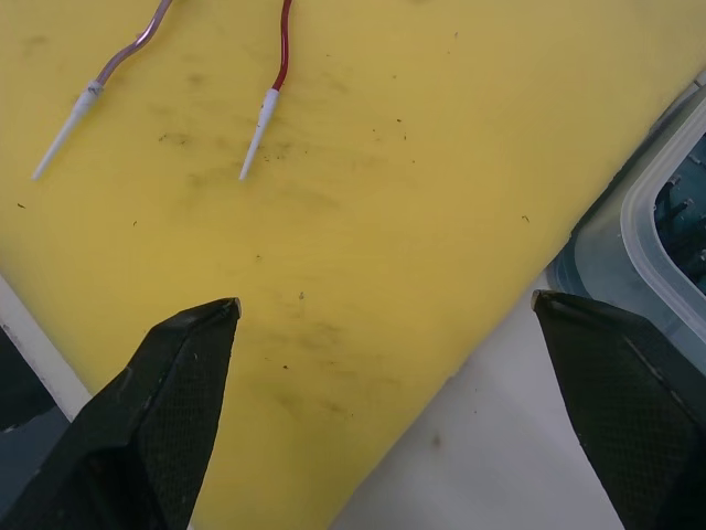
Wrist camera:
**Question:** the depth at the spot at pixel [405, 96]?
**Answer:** In this image, the depth of the spot at pixel [405, 96] is roughly 20.2 centimeters.

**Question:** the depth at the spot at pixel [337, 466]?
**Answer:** In this image, the depth of the spot at pixel [337, 466] is roughly 14.6 centimeters.

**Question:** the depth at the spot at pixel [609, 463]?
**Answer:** In this image, the depth of the spot at pixel [609, 463] is roughly 7.5 centimeters.

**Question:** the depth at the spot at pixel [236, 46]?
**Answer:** In this image, the depth of the spot at pixel [236, 46] is roughly 18.9 centimeters.

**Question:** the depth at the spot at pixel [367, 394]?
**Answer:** In this image, the depth of the spot at pixel [367, 394] is roughly 15.7 centimeters.

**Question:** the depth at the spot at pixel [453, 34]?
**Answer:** In this image, the depth of the spot at pixel [453, 34] is roughly 22.1 centimeters.

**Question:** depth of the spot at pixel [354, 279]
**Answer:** Relative to the camera, the spot at pixel [354, 279] sits at a depth of 16.9 centimeters.

